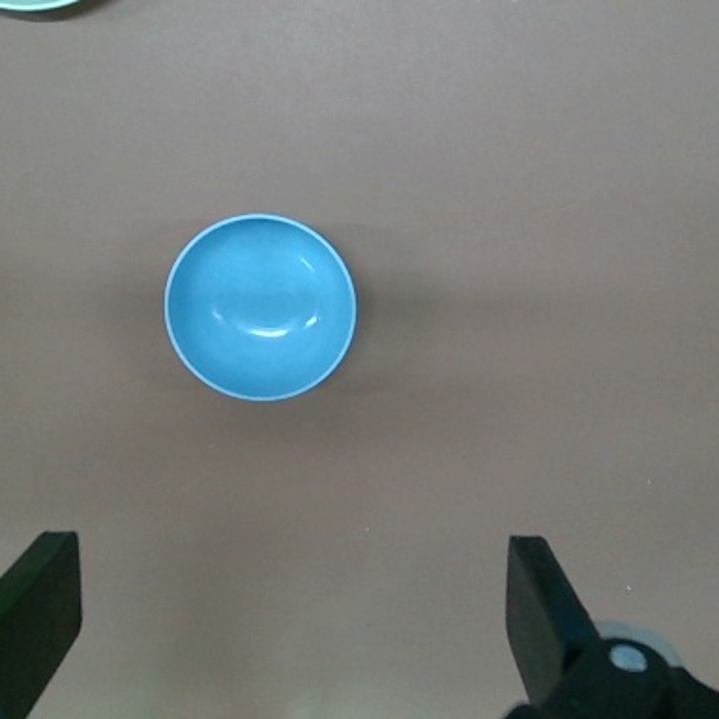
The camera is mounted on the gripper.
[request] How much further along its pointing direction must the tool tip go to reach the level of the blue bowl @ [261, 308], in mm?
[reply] about 388 mm
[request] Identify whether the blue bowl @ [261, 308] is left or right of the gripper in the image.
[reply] left
